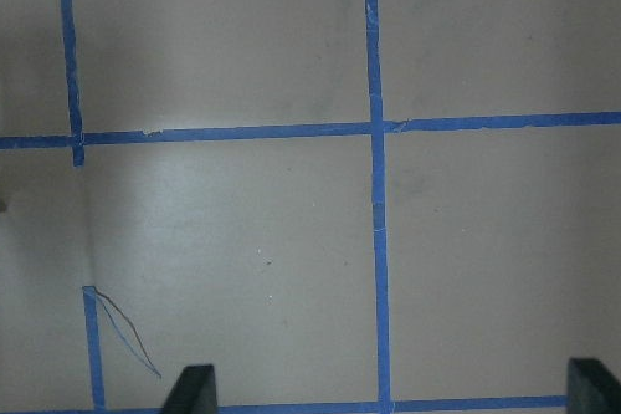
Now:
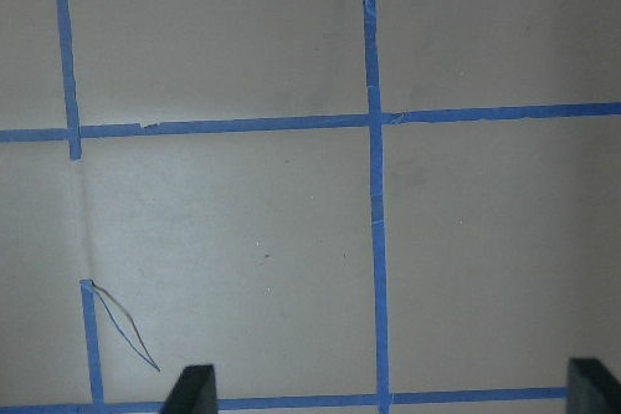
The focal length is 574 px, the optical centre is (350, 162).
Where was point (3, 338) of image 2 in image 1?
[5, 344]
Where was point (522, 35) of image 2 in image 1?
[523, 44]
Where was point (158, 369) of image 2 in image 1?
[159, 376]
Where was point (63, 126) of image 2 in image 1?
[67, 133]
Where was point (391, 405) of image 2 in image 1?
[392, 413]
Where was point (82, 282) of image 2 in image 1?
[84, 289]
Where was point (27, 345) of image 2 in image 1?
[29, 351]
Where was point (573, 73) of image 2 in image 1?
[574, 83]
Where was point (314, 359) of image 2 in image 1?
[315, 367]
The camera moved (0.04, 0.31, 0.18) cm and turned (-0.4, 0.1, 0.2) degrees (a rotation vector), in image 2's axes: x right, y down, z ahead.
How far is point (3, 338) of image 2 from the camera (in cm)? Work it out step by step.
Same point in image 1: (5, 344)
Lens distortion: small
With the camera's turn undone = (5, 344) rotated by (0.4, -0.1, -0.2) degrees = (5, 341)
Parallax in y = 341 − 338 = 3 px, too small to triangulate
Estimated depth ≈ 49.0 cm
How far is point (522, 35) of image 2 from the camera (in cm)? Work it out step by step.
Same point in image 1: (523, 44)
Lens distortion: small
With the camera's turn undone = (523, 44) rotated by (0.4, -0.1, -0.2) degrees = (522, 39)
Parallax in y = 39 − 35 = 4 px, too small to triangulate
Estimated depth ≈ 45.7 cm
